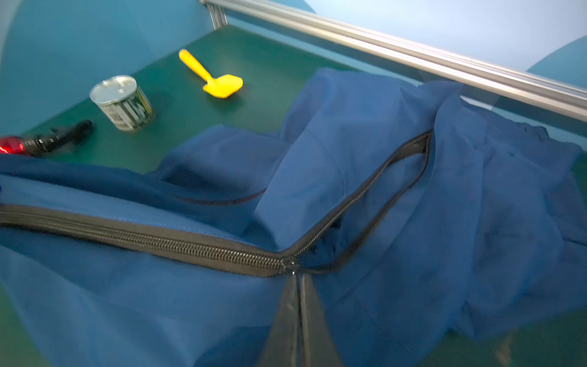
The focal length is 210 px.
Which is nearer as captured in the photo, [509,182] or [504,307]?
[504,307]

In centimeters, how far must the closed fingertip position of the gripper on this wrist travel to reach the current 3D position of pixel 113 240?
10.0

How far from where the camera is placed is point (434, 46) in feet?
1.286

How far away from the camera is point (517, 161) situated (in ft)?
0.740

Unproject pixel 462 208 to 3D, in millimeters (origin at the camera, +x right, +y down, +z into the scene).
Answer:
(162, 34, 197)

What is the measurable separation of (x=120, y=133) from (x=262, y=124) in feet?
0.897

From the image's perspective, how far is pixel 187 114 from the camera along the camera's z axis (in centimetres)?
42.8

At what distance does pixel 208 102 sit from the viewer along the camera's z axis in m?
0.450

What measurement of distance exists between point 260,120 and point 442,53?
0.365m

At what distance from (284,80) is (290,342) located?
1.645 feet

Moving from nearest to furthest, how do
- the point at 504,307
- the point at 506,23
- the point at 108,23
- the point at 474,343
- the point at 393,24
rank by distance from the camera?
the point at 504,307
the point at 474,343
the point at 506,23
the point at 393,24
the point at 108,23

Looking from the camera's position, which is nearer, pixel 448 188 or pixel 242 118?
pixel 448 188

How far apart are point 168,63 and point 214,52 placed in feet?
0.402

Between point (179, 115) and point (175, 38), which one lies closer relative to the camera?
point (179, 115)

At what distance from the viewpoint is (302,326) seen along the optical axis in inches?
2.69

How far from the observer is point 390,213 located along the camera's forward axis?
208 mm

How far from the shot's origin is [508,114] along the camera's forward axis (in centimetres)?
37.6

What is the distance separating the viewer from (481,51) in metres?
0.355

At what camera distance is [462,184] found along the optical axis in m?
0.205

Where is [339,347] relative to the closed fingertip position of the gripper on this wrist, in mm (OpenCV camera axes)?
(38, 85, 74)

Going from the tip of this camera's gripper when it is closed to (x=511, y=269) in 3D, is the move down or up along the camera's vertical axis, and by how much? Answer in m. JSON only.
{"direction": "down", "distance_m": 0.037}

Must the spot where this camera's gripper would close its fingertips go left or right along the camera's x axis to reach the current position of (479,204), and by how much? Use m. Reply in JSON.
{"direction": "right", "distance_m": 0.176}

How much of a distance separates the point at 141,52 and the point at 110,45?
63 millimetres

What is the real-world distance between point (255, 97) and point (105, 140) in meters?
0.296

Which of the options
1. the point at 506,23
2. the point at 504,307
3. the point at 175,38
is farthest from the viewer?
the point at 175,38

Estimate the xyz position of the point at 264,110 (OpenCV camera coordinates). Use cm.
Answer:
(-6.1, -12.0, 43.4)

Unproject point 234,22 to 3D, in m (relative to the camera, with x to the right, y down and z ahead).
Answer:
(-0.196, -0.453, 0.670)
